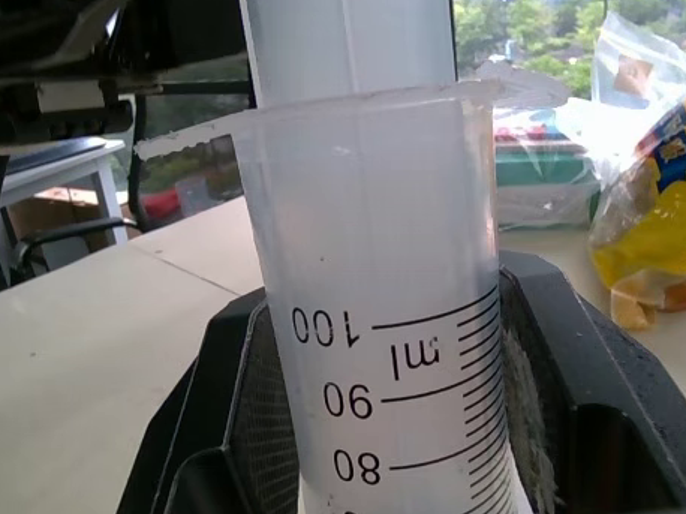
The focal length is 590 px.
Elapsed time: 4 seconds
Calculate the distance from the point at column 421, row 203 to the spot at column 373, row 357. (Unit: centimeters)
2.0
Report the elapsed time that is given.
4 seconds
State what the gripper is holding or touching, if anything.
The gripper is holding a translucent plastic measuring cylinder with black markings.
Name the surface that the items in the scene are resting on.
A pale tabletop
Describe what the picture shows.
A translucent graduated plastic cylinder with upside-down numbers is held between black gripper jaws above a pale tabletop, with plastic packaging on the right and greenery outside in the background.
